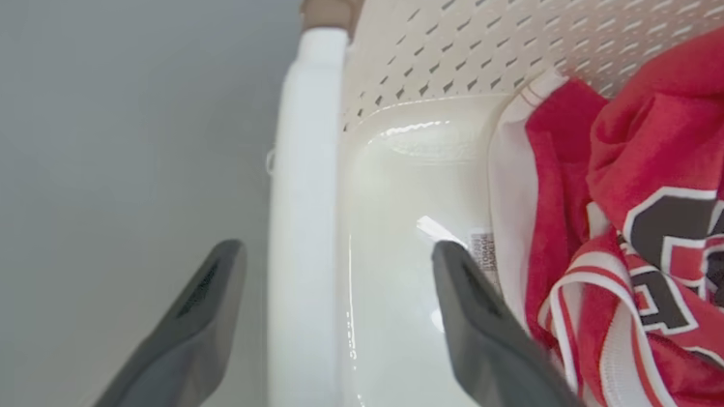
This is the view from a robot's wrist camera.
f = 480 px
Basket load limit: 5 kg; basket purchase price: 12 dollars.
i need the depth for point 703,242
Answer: 152 mm
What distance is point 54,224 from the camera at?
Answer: 218 mm
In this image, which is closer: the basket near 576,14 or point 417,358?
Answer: the basket near 576,14
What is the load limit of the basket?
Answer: 5 kg
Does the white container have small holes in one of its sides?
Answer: Yes, one side has rows of small holes.
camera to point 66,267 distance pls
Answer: 217 mm
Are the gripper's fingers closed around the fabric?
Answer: No, the fingers are open and not holding the fabric.
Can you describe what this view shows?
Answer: A gripper with two dark fingers is above the edge of a white plastic basket with a perforated side. A bundled red garment with white trim and black markings lies in the basket on the right. A plain grey surface fills the left side.
